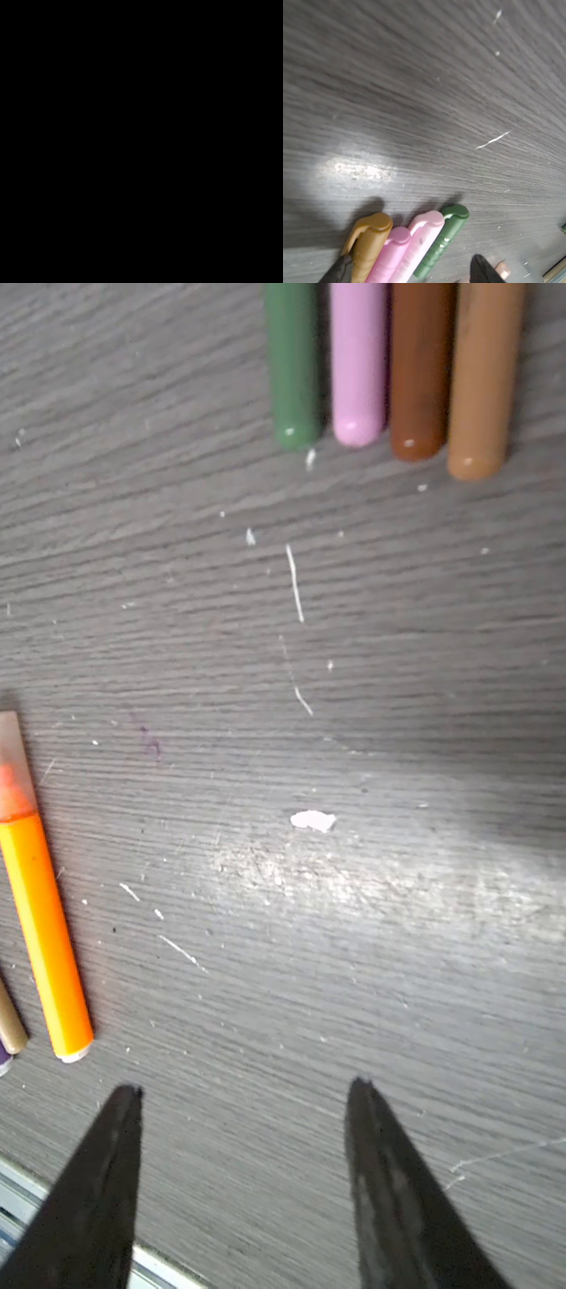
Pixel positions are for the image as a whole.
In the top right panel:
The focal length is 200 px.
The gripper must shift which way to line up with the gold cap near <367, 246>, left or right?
Left.
